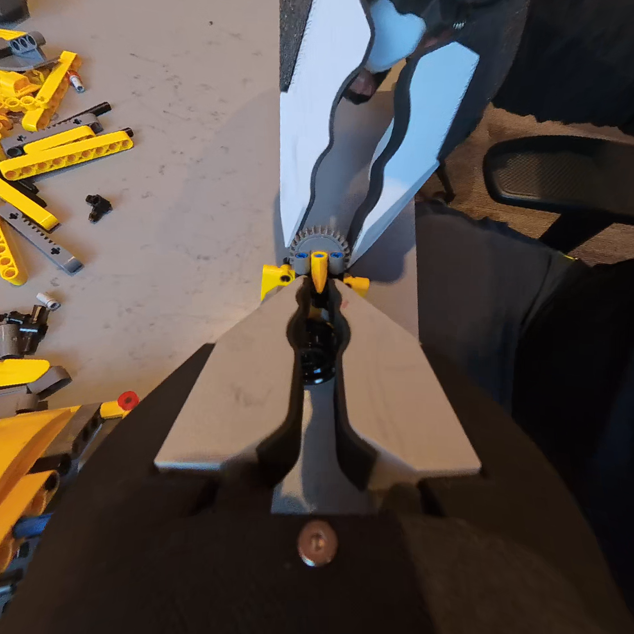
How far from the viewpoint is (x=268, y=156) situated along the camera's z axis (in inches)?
9.14

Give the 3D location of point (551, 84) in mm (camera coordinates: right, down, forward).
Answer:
(190, -188, 262)

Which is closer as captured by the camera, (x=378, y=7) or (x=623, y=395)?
(x=378, y=7)

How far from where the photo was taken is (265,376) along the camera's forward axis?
8.4cm

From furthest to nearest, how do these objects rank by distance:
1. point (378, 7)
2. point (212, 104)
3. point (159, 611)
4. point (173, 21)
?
1. point (173, 21)
2. point (212, 104)
3. point (378, 7)
4. point (159, 611)

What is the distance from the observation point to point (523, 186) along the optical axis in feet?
1.038

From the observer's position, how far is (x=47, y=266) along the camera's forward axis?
18.4cm

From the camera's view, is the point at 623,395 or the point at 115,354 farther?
the point at 623,395

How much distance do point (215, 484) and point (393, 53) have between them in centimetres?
18.4

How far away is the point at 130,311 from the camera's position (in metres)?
0.183

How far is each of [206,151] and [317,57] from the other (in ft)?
0.412

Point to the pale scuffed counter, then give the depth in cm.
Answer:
[191,60], 25.1 cm

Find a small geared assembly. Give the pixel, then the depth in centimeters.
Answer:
[319,256], 14.9 centimeters

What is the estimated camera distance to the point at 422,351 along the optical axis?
92mm

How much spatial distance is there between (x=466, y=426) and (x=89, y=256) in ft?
0.685

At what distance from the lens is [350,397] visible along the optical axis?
7.9 centimetres

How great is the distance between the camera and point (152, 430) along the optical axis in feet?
0.235

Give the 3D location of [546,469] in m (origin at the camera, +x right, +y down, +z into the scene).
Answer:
(0.044, 0.029, 0.064)

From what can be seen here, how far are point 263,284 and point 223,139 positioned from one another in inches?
5.03
